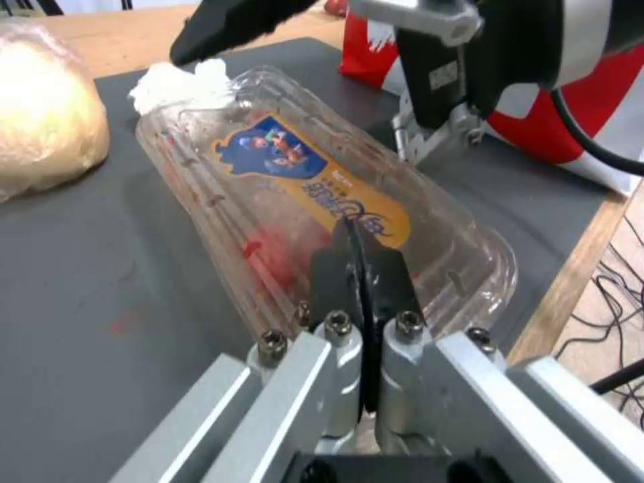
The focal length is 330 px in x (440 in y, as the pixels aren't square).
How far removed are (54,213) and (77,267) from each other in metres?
0.046

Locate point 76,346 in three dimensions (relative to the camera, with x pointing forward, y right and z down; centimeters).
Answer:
(13.9, -10.5, 3.3)

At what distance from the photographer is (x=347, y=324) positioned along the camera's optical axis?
93 millimetres

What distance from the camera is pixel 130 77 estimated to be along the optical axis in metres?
0.342

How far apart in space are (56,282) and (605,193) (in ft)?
1.202

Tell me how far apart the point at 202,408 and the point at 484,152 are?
28.2 centimetres

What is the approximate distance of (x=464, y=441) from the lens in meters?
0.074

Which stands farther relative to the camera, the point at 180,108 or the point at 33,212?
the point at 180,108

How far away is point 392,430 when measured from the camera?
0.098 metres

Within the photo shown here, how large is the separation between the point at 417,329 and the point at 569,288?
0.500ft

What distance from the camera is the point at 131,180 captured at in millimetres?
219

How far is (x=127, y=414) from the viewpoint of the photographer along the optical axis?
0.123 metres

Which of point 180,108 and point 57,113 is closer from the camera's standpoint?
point 57,113

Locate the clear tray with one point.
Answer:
[289, 174]

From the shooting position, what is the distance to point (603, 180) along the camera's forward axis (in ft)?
0.802

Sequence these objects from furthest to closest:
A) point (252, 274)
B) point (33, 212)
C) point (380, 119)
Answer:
point (380, 119)
point (33, 212)
point (252, 274)

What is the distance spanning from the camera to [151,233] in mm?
188

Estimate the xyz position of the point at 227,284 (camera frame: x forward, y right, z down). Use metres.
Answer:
(0.166, -0.048, 0.016)
